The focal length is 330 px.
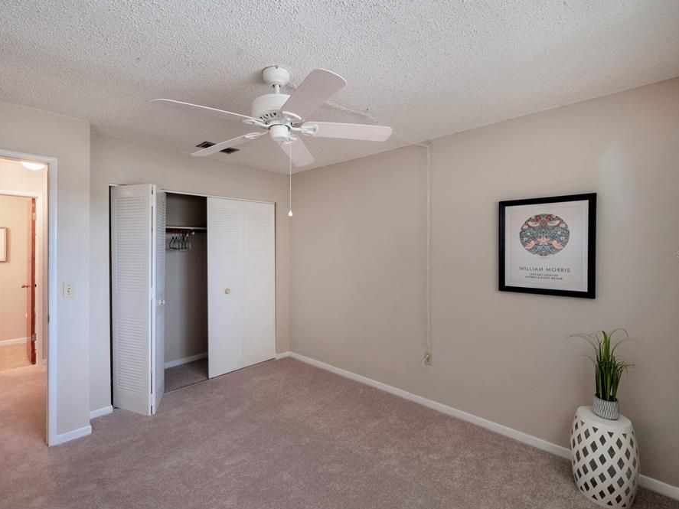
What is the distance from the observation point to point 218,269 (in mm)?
3789

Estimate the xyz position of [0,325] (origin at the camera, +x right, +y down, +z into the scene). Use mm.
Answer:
(-4774, 1004, 4540)

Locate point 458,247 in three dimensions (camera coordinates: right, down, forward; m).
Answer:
(1.03, -0.06, 2.96)

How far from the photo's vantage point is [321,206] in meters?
4.13

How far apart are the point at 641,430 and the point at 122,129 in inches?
172

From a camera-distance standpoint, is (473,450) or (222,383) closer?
(473,450)

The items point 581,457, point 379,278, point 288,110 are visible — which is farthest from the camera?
point 379,278

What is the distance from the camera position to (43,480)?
6.72ft

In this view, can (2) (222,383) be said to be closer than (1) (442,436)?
No

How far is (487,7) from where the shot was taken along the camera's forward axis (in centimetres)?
143

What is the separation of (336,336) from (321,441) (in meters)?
1.49

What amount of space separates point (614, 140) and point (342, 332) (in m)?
2.94

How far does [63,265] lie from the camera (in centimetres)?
248

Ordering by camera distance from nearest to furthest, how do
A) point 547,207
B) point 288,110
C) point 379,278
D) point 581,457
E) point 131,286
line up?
point 288,110
point 581,457
point 547,207
point 131,286
point 379,278

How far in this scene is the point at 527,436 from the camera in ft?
8.48

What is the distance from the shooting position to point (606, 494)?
1.95 meters

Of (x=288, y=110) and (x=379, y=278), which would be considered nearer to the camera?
(x=288, y=110)

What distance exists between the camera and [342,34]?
1583 mm

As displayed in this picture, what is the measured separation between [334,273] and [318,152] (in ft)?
4.59

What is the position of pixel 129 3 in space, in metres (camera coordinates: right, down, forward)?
(-0.87, -1.03, 1.35)

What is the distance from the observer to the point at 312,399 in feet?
10.7

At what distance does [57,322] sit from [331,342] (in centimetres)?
263

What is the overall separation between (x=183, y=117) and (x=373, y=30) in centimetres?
167
